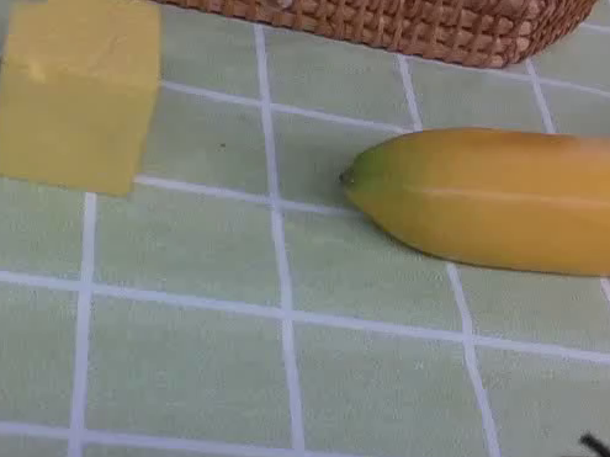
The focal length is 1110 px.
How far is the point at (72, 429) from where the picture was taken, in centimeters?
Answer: 22.0 cm.
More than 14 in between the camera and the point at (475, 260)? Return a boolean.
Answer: False
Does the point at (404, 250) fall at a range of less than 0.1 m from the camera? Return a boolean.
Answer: False
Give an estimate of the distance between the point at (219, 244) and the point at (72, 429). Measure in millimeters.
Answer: 69 mm.
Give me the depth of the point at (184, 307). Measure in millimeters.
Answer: 255 mm.
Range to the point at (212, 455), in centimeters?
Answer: 22.9 cm.
